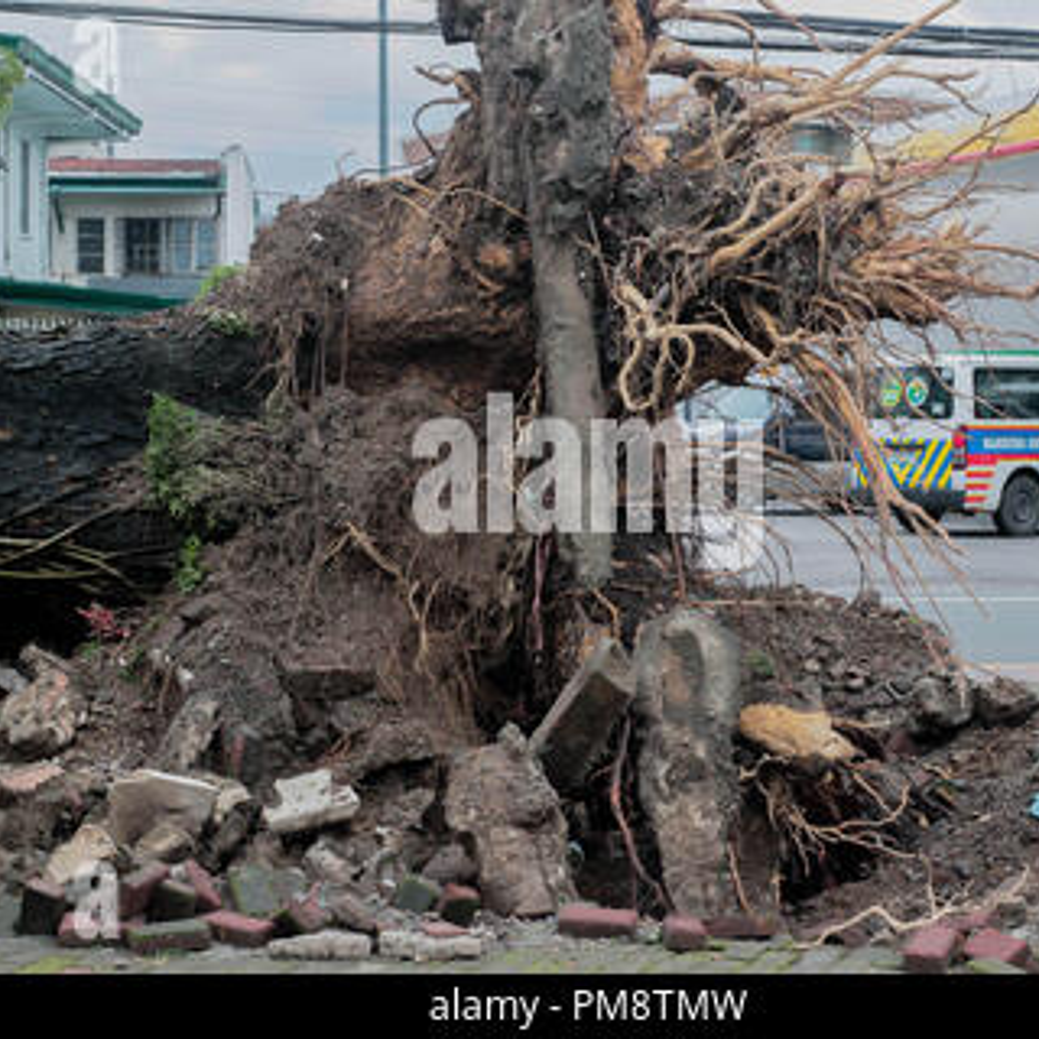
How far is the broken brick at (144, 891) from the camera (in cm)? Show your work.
Opposite edges: (159, 862), (120, 919)
Real size ~ 20.8 cm
Size in the image = sqrt((159 - 120)**2 + (919 - 862)**2) = 69 px
Focal length ~ 1540 px
Depth = focal length * real size / size in the image = 1540 * 20.8 / 69 = 464.2 cm
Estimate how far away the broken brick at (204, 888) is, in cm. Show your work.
Opposite edges: (186, 860), (219, 909)
Real size ~ 18.6 cm
Size in the image = sqrt((219 - 186)**2 + (909 - 860)**2) = 59 px
Depth = focal length * real size / size in the image = 1540 * 18.6 / 59 = 485.5 cm
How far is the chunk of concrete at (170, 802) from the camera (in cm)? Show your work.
Opposite edges: (106, 811), (218, 793)
Real size ~ 38.4 cm
Size in the image = sqrt((218 - 106)**2 + (811 - 793)**2) = 113 px
Depth = focal length * real size / size in the image = 1540 * 38.4 / 113 = 523.3 cm
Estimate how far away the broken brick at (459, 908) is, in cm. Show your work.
Opposite edges: (459, 884), (459, 927)
Real size ~ 13.3 cm
Size in the image = 927 - 884 = 43 px
Depth = focal length * real size / size in the image = 1540 * 13.3 / 43 = 476.3 cm
